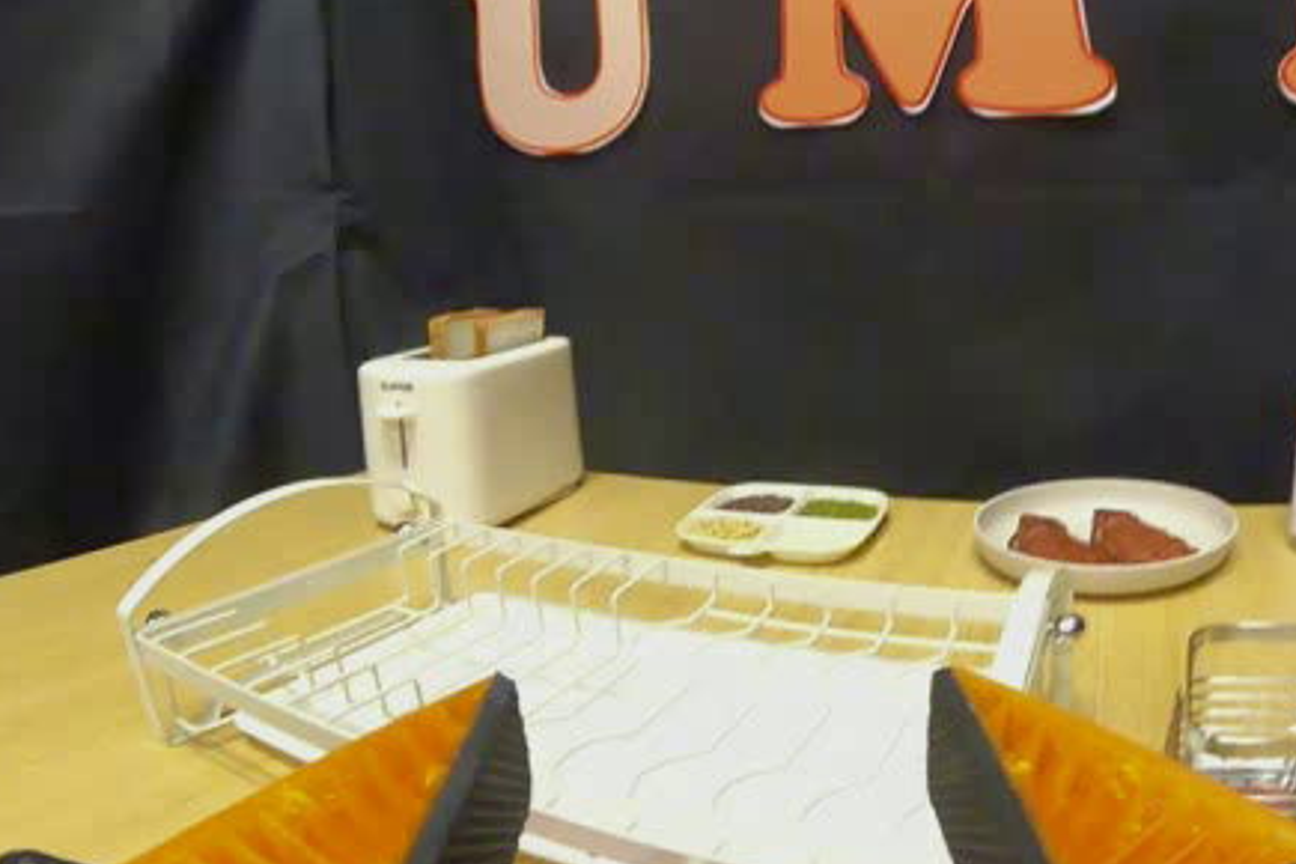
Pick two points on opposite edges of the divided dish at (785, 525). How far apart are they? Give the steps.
Actual size ≈ 16.0 cm
Opposite edges: (677, 524), (883, 524)
Apparent size = 883 − 677 = 206 px
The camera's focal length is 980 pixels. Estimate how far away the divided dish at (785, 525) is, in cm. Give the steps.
Depth = focal length × actual size ÷ apparent size = 980 × 16.0 ÷ 206 = 76.1 cm
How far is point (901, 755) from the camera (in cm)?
38.9
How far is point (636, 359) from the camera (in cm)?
106.3
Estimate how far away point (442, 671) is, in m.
0.488
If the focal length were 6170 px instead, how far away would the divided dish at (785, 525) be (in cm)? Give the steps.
Depth = focal length × actual size ÷ apparent size = 6170 × 16.0 ÷ 206 = 479.2 cm
